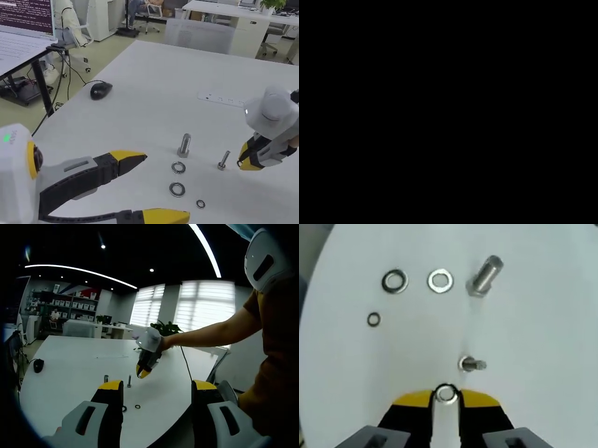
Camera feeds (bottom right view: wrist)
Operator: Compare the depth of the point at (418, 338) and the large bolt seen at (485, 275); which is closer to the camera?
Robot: large bolt seen at (485, 275)
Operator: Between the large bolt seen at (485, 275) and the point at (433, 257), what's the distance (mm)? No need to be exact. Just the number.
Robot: 88
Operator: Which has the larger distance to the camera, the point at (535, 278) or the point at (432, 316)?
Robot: point at (535, 278)
